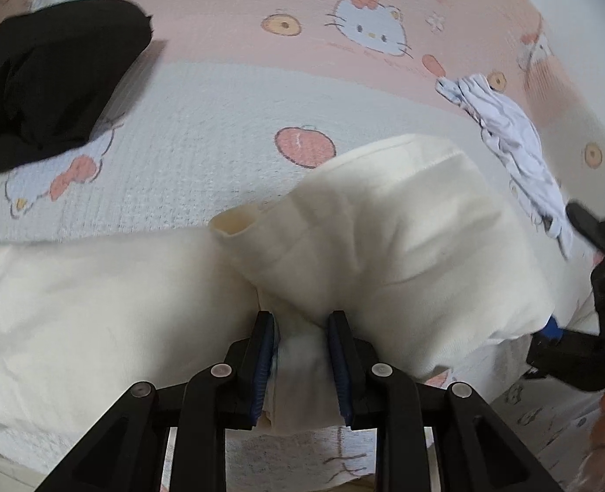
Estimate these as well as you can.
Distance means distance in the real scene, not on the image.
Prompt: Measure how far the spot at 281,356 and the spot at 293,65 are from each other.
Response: 31.8 cm

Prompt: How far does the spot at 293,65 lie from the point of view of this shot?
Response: 28.0 cm

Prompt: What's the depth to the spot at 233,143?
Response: 20.3 cm

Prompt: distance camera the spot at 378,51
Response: 37.3 cm

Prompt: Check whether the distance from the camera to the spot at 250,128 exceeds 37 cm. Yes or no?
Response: no

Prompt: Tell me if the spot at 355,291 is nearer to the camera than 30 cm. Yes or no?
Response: yes

